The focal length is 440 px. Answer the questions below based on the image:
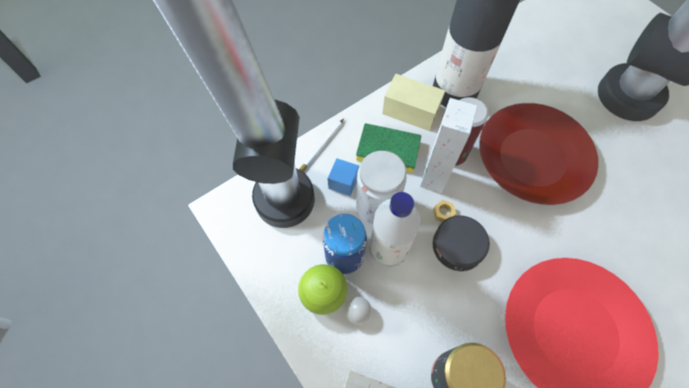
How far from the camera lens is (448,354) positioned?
56.2 cm

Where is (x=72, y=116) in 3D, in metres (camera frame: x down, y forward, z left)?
(-0.296, 1.672, 1.033)

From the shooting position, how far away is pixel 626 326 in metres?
0.66

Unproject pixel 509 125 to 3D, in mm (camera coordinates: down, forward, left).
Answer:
(-126, 807, -302)

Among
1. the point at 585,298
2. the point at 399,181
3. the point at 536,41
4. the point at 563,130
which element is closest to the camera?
the point at 399,181

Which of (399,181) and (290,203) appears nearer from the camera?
(399,181)

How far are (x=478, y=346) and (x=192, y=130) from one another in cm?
138.4

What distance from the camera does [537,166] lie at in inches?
30.60

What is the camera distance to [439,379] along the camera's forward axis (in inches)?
22.79

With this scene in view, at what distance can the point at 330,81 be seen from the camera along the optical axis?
1.74 m

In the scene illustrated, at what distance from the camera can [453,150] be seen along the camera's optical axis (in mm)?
634

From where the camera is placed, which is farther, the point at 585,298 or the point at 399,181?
the point at 585,298

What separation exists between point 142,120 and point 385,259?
1343 millimetres

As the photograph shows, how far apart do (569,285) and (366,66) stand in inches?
50.75

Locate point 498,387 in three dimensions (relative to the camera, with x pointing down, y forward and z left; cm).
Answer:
(23.3, 53.3, -18.5)

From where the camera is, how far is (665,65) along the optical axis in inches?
27.91

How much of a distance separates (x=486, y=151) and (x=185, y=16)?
1.868 ft

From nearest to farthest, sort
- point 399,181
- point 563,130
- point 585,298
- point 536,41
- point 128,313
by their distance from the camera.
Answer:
point 399,181 → point 585,298 → point 563,130 → point 536,41 → point 128,313

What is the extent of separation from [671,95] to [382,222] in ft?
2.21

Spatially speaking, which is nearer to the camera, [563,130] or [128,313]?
[563,130]

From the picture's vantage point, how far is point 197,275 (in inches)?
55.84

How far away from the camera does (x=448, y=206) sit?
2.416ft

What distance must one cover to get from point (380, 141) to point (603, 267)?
0.41 meters
